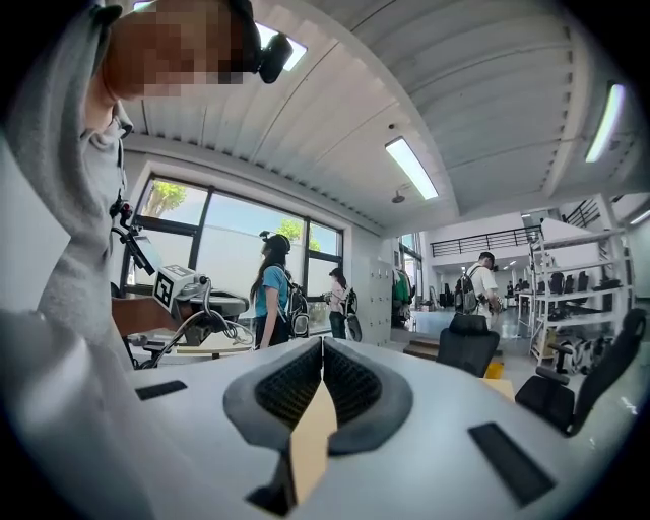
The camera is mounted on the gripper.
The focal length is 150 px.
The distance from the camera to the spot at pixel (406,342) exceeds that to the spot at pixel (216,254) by 0.95 m.
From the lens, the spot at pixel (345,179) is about 2.11 m away.
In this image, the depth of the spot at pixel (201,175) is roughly 1.49 m.
